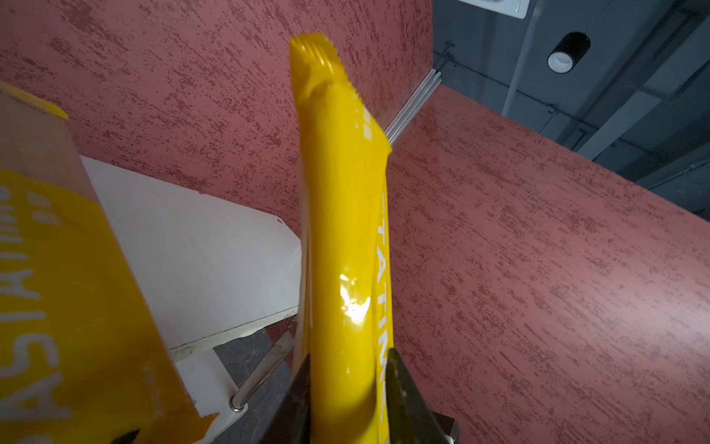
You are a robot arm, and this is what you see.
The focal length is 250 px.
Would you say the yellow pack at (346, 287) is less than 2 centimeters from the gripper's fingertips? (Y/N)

N

